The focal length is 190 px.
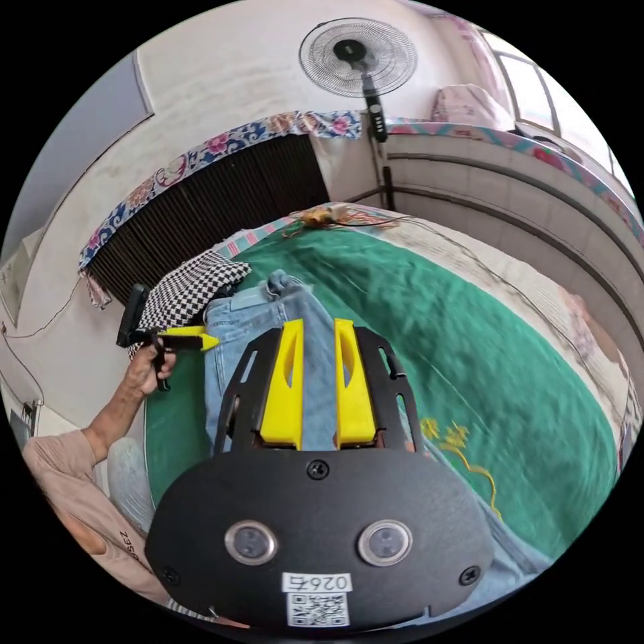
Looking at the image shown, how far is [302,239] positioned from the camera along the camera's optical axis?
2.232 feet

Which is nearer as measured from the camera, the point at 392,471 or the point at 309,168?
the point at 392,471

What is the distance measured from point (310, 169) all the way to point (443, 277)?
97.7cm

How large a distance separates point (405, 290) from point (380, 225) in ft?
1.22

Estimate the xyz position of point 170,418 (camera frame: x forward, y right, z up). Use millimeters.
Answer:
(353, -394, -233)

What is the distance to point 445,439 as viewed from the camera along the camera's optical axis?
22.2 cm

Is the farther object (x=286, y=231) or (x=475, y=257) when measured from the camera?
(x=286, y=231)

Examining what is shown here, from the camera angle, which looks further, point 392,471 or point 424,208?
point 424,208

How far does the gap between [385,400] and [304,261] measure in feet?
1.93

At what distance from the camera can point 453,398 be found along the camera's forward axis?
0.827 feet

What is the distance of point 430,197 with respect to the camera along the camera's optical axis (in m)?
0.96

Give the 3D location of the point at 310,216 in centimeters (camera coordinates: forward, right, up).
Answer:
(69.1, -5.2, 44.9)

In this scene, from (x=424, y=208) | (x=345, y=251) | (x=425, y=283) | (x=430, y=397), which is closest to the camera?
(x=430, y=397)

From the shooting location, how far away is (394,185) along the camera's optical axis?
113.2 cm

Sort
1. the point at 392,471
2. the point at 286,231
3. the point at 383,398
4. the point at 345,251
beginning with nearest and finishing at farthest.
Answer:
the point at 392,471 < the point at 383,398 < the point at 345,251 < the point at 286,231

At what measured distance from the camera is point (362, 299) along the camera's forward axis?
43.2 cm

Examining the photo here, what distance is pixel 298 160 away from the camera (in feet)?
2.62

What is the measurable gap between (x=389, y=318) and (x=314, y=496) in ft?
1.23

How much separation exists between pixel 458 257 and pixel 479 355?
1.037ft

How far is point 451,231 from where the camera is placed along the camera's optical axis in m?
0.53

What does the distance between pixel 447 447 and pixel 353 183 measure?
57.21 inches

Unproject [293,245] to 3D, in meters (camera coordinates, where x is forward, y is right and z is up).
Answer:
(0.680, -0.116, 0.311)

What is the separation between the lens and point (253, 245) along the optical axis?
801mm
